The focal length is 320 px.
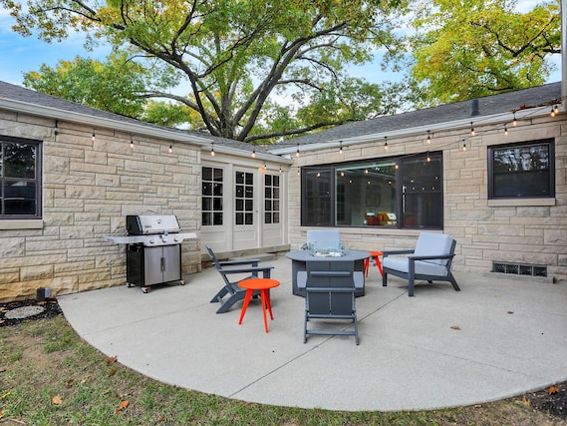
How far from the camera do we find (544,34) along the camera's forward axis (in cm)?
1074

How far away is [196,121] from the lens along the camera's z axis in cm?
1975

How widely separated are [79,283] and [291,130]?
15171 millimetres

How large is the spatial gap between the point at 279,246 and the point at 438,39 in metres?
10.3

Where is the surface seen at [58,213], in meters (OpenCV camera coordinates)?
(-3.50, 0.00, 4.84)

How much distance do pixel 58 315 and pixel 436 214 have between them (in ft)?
23.2

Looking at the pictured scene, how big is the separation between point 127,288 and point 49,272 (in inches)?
45.0

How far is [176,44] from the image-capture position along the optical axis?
12.6 meters

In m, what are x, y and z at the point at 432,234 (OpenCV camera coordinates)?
(2.56, 0.38, 5.47)

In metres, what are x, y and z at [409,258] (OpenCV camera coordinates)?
(1.92, 0.70, 4.86)

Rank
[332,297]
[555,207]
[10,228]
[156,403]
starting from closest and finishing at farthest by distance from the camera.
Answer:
1. [156,403]
2. [332,297]
3. [10,228]
4. [555,207]

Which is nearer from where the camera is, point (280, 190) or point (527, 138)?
point (527, 138)

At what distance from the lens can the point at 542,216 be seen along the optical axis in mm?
5733

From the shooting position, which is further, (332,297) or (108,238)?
(108,238)

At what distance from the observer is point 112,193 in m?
5.45

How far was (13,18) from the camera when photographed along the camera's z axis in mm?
9870

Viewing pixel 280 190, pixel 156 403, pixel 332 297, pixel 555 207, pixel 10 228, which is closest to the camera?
pixel 156 403

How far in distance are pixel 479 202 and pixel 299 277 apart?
14.1 feet

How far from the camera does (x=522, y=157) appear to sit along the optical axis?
604cm

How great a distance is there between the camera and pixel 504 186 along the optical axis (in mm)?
6192

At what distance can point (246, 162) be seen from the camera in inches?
319

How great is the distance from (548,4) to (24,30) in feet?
55.9

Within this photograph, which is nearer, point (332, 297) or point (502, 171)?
point (332, 297)
